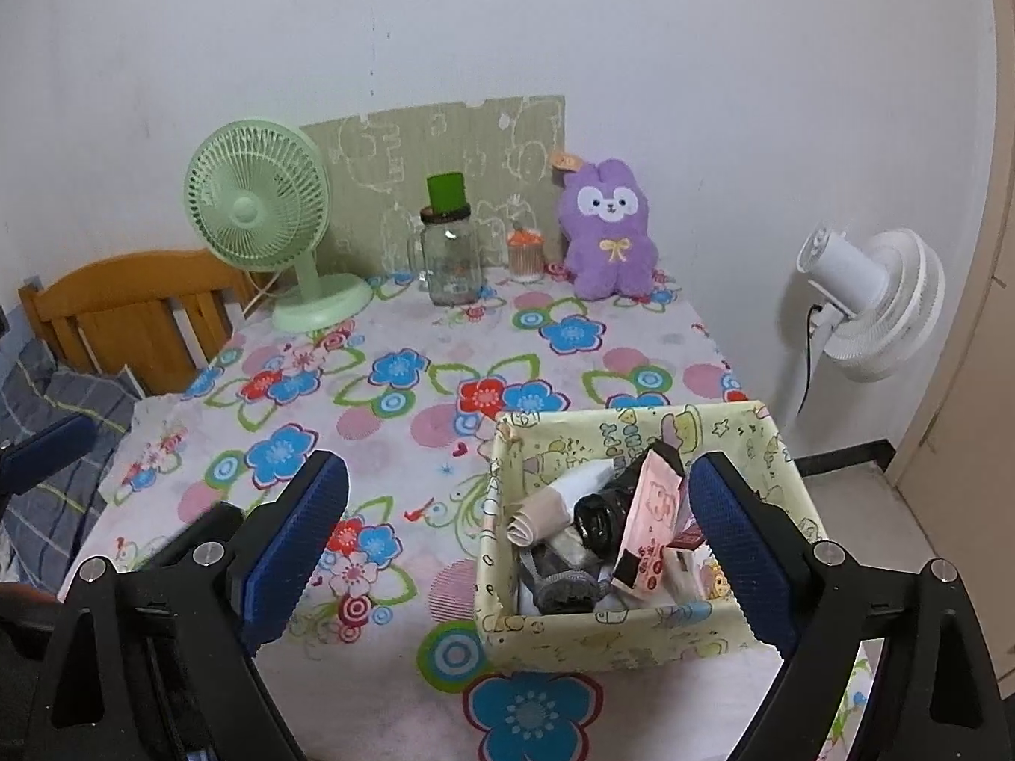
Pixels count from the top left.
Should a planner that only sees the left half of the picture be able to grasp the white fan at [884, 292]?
no
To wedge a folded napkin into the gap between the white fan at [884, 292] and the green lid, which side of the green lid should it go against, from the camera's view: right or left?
right
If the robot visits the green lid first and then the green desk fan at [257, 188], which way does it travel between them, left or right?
left
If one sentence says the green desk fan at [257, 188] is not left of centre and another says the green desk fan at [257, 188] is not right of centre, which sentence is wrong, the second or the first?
the first
